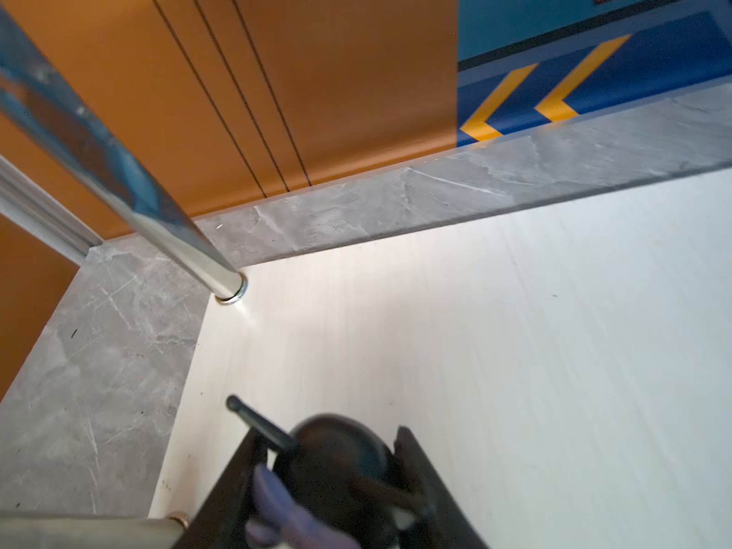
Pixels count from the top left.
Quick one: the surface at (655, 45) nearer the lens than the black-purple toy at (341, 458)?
No

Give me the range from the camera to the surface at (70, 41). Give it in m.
The surface at (70, 41) has a depth from the camera of 0.277 meters.

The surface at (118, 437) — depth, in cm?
The range from the camera to the surface at (118, 437) is 26.8 centimeters.

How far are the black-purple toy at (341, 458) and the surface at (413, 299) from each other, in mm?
The black-purple toy at (341, 458) and the surface at (413, 299) are 144 millimeters apart.

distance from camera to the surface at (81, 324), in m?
The estimated depth of the surface at (81, 324) from the camera is 0.362 meters.

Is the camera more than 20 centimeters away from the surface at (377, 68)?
Yes

